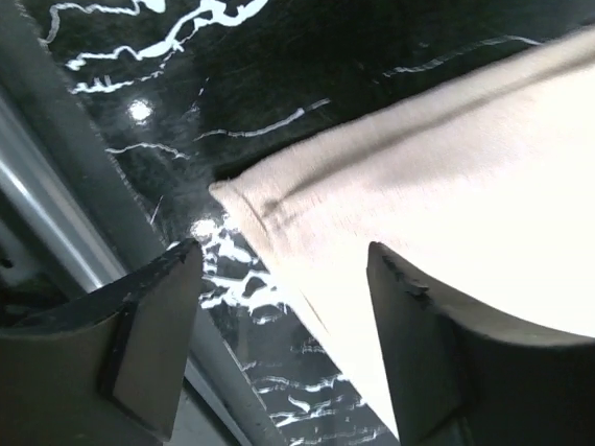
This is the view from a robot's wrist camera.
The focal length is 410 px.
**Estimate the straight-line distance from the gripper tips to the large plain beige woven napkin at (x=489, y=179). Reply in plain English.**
My estimate: 9.5 cm.

